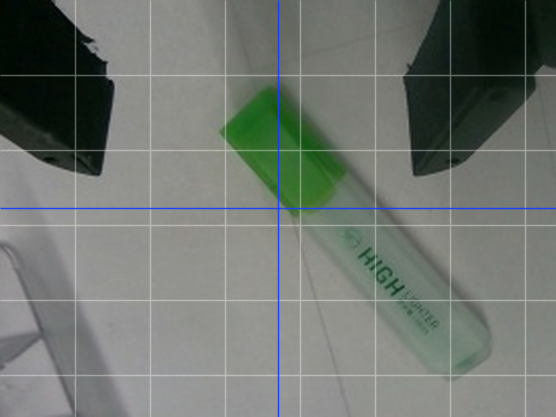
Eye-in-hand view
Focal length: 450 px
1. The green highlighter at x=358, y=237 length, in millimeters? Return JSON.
{"estimate_mm": 119}
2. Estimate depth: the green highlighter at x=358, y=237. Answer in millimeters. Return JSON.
{"estimate_mm": 150}
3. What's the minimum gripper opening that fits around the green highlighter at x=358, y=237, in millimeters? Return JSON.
{"estimate_mm": 24}
